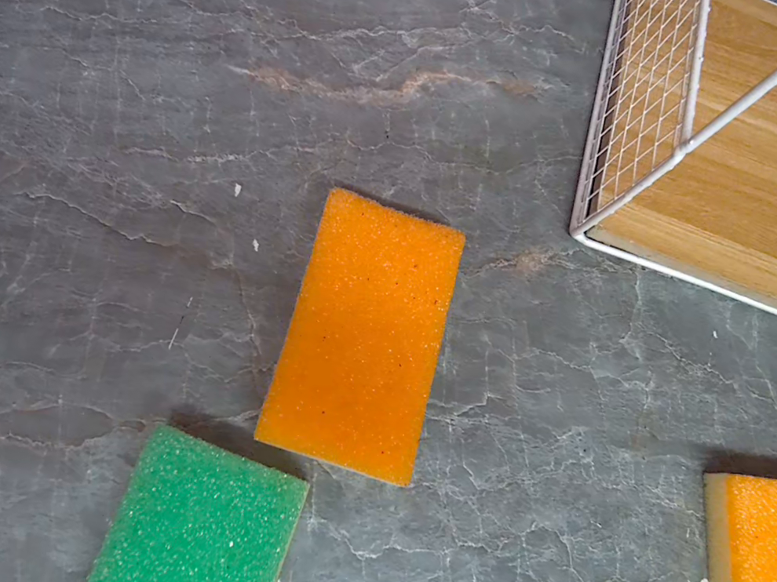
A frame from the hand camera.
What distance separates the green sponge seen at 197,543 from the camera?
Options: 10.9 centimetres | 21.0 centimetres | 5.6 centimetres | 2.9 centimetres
21.0 centimetres
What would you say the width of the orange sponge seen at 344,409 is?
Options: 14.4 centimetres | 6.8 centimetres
6.8 centimetres
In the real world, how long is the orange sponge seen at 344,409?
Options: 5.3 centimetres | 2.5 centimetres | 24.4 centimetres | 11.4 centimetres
11.4 centimetres
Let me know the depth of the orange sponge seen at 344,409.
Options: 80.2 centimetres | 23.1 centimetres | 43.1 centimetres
23.1 centimetres
